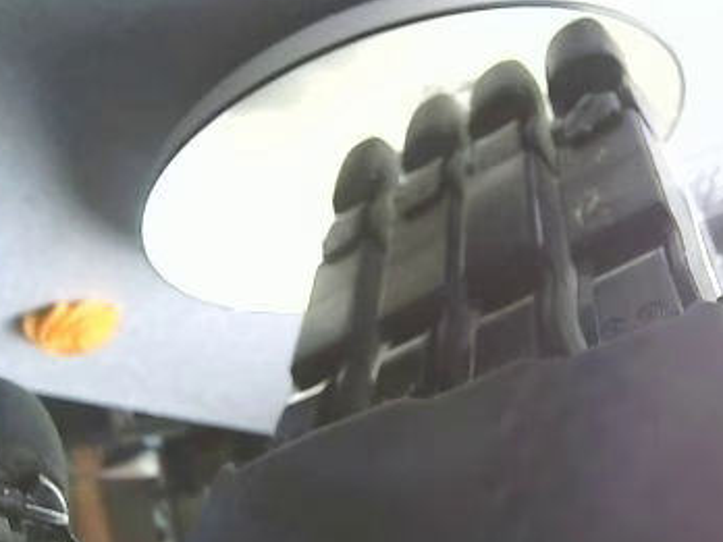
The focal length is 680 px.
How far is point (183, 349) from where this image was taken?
1.374 ft

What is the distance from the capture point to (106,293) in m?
0.319

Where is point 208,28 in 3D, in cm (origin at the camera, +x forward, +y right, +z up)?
(18.7, -4.1, 6.5)

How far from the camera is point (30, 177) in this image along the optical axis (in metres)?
0.226

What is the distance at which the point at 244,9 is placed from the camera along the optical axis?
0.185m

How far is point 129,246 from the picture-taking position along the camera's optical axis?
0.933 ft

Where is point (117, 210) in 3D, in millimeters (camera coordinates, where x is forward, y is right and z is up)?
(256, -90, 22)

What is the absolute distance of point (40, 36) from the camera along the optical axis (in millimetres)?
175

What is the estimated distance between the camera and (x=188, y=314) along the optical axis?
0.367 m

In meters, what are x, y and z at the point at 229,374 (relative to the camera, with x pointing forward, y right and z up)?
(0.488, -0.094, -0.074)

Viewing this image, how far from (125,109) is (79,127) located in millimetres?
15

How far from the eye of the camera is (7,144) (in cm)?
20.8

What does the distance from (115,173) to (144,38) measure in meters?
0.064

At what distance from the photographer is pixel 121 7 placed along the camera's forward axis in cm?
17.4
